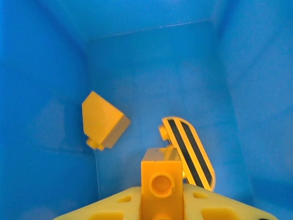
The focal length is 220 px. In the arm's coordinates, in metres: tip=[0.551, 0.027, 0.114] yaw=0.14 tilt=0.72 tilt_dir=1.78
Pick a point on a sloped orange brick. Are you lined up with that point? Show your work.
Sloped orange brick: pixel (103, 121)
Spot straight below the gripper: (162, 196)
Offset right in the picture ≈ -0.046 m
Offset up in the picture ≈ 0.048 m
Picture right, in the arm's axes = (cos(yaw), sin(yaw)) = (cos(0.14), sin(0.14)) = (0.990, 0.140)
Picture up, in the arm's axes = (-sin(yaw), cos(yaw)) = (-0.140, 0.990)
Move = offset right · picture right + offset up · picture up = -0.046 · (0.990, 0.140) + 0.048 · (-0.140, 0.990) = (-0.052, 0.041) m
New position = tip + move = (0.551, 0.027) + (-0.052, 0.041) = (0.499, 0.068) m
Distance to move = √((-0.052)² + 0.041²) = 0.066 m
Lined up (within 0.02 m)? 0.066 ≥ 0.02, so no
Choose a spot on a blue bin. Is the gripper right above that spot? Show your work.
Blue bin: pixel (35, 90)
Spot straight below the gripper: (162, 196)
Offset right in the picture ≈ -0.069 m
Offset up in the picture ≈ 0.054 m
Picture right, in the arm's axes = (cos(yaw), sin(yaw)) = (cos(0.14), sin(0.14)) = (0.990, 0.140)
Picture up, in the arm's axes = (-sin(yaw), cos(yaw)) = (-0.140, 0.990)
Move = offset right · picture right + offset up · picture up = -0.069 · (0.990, 0.140) + 0.054 · (-0.140, 0.990) = (-0.076, 0.044) m
New position = tip + move = (0.551, 0.027) + (-0.076, 0.044) = (0.475, 0.071) m
Distance to move = √((-0.076)² + 0.044²) = 0.088 m
Lined up (within 0.02 m)? 0.088 ≥ 0.02, so no
